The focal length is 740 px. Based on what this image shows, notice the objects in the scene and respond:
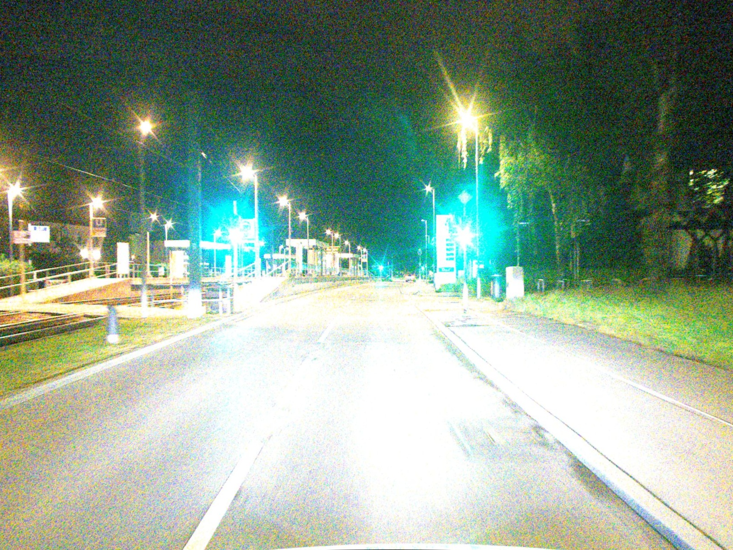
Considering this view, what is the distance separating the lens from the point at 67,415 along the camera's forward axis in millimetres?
7423

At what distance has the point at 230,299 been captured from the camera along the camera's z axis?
22281 mm

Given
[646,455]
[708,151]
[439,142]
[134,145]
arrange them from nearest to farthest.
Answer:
[646,455] < [134,145] < [708,151] < [439,142]

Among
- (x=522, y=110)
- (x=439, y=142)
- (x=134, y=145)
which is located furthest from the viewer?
(x=439, y=142)

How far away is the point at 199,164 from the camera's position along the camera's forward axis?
19.9 m

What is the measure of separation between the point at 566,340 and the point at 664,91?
19.8 ft

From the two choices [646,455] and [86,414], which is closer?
[646,455]

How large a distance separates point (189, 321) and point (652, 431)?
13.1 meters

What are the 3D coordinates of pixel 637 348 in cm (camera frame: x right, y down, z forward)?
(455, 118, 1235)

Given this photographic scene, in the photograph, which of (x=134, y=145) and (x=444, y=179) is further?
(x=444, y=179)

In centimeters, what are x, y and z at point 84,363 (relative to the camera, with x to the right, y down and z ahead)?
(-399, 120, 1059)

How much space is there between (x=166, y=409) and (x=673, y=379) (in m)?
6.22

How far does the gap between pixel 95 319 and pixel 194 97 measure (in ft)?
20.9

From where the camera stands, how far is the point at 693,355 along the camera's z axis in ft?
37.0

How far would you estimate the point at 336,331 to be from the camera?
17.3m

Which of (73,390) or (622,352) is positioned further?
(622,352)

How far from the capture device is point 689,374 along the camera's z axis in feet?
31.4

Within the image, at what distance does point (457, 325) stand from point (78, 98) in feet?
38.0

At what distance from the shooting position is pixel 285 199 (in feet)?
138

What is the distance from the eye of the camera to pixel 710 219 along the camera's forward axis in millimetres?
25720

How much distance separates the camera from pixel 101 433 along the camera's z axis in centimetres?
663

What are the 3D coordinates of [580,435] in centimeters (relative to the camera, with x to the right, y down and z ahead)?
(187, 134, 644)

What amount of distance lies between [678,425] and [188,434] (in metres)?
4.42
